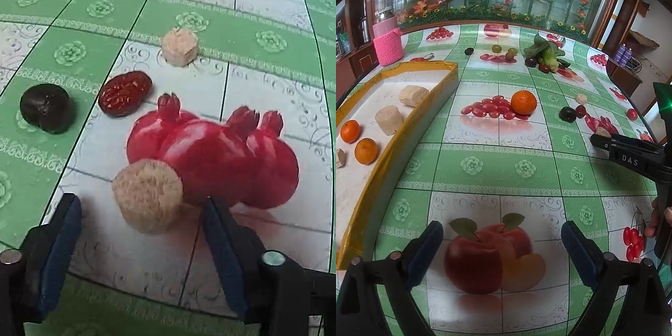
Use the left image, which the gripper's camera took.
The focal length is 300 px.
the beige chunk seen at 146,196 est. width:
27mm
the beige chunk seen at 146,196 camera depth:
114mm
